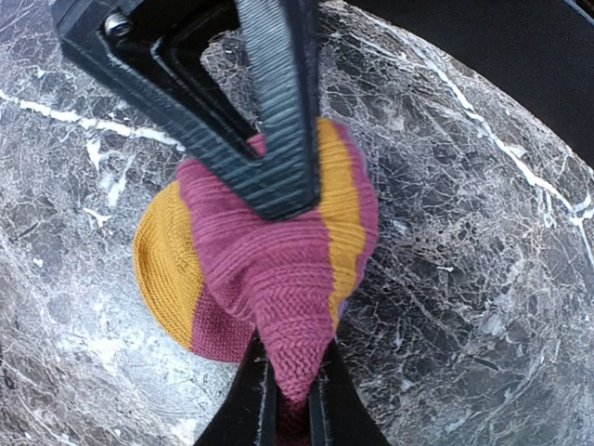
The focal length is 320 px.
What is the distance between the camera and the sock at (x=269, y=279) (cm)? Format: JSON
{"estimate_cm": 7.7}
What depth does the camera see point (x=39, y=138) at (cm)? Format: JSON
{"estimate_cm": 17.5}
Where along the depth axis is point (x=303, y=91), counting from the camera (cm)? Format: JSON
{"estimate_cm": 7.3}
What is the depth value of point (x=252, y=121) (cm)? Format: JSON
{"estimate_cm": 16.7}
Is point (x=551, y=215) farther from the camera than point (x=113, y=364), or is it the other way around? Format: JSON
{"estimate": "point (x=551, y=215)"}
